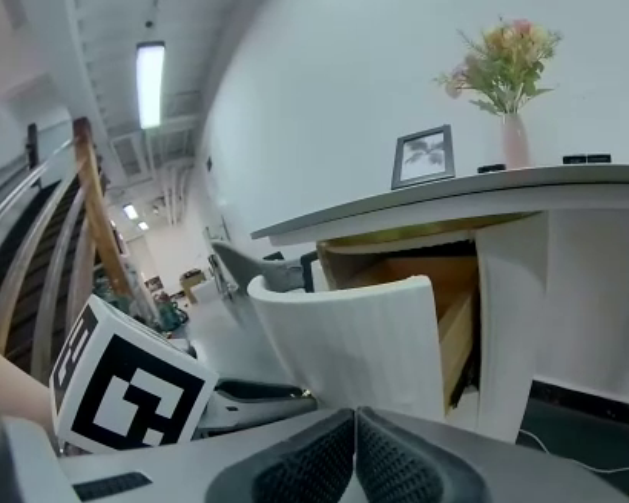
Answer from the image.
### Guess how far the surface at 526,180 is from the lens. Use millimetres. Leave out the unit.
101

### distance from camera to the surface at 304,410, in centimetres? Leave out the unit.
17.7

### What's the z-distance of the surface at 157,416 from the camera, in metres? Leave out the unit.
0.086

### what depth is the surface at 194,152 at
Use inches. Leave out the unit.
139.2

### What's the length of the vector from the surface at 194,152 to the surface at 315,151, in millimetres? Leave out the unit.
3233

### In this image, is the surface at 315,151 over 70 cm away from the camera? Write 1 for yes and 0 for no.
1

